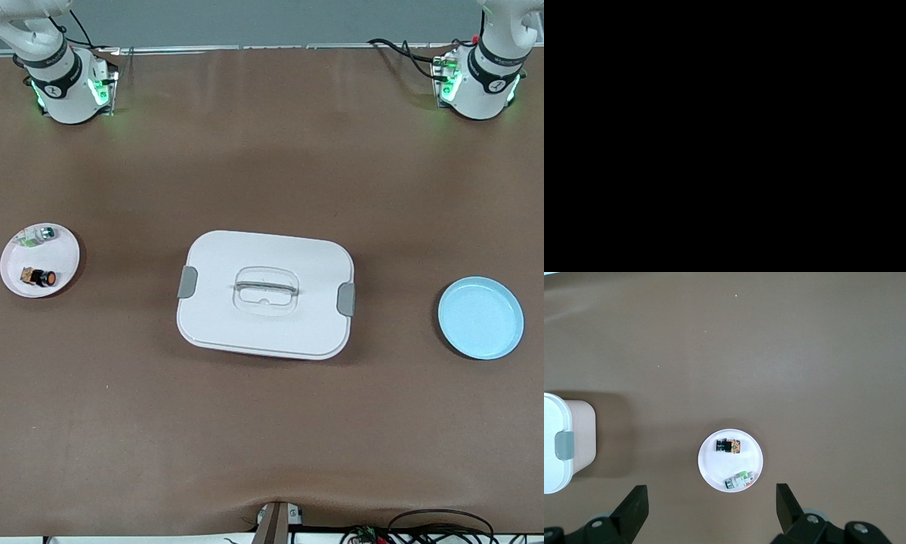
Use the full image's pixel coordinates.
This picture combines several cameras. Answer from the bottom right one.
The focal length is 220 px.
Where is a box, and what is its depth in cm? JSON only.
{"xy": [559, 442], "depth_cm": 49.4}
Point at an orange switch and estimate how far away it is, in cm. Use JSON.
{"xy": [729, 447], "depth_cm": 60.3}
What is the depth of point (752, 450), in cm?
62.8
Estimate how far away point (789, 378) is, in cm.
61.3
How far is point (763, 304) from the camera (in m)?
0.60
